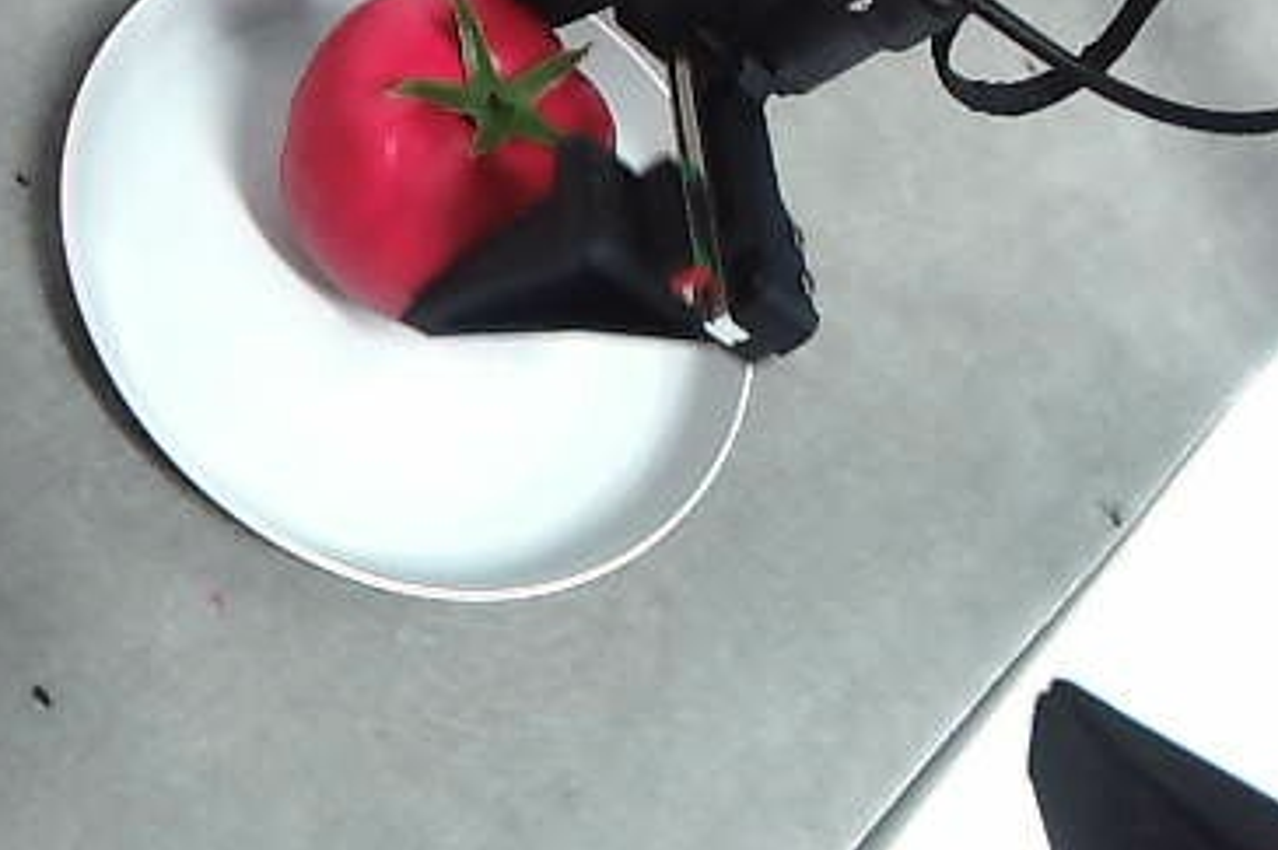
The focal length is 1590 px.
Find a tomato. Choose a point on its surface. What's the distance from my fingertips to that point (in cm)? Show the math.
Where the fingertips would meet: at (497, 732), depth: about 12.3 cm
Tomato: at (439, 96), depth: about 34.1 cm
Ahead = object depth - fingertip depth = 34.1 - 12.3 = 21.8 cm
Right of the fingertips: about -1.1 cm
Down from the fingertips: about -8.5 cm
Distance = sqrt(ahead^2 + right^2 + down^2) = sqrt(21.8^2 + (-1.1)^2 + (-8.5)^2) = 23.4 cm
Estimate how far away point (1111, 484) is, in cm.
49.4
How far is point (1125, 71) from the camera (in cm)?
57.5
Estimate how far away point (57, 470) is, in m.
0.357
